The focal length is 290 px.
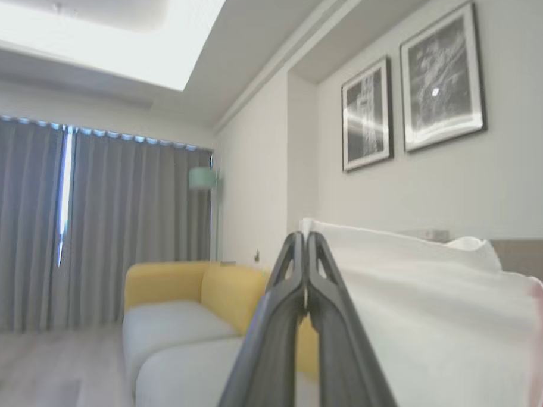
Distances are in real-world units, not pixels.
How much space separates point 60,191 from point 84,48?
1410 millimetres

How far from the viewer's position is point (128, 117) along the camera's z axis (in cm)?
343.4

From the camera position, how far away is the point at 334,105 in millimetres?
2095

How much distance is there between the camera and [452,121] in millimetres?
1273

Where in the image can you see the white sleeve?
[428,300]

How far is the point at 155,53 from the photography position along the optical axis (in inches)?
101.02

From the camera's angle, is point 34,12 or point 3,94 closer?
point 34,12

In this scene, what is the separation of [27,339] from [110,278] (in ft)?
2.726

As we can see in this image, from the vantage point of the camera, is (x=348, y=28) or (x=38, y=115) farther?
(x=38, y=115)

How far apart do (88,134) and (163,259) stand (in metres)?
1.545

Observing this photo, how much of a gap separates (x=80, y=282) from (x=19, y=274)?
50.2 cm

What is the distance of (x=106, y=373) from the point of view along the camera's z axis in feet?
6.298

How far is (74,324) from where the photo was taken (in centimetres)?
298.8

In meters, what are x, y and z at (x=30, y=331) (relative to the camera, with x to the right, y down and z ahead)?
(-2.252, 1.197, 2.805)

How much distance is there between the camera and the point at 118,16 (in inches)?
86.75

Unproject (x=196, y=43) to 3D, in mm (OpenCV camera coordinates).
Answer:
(-576, -1236, 2355)

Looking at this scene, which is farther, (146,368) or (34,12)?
(34,12)

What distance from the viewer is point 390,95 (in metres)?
1.638
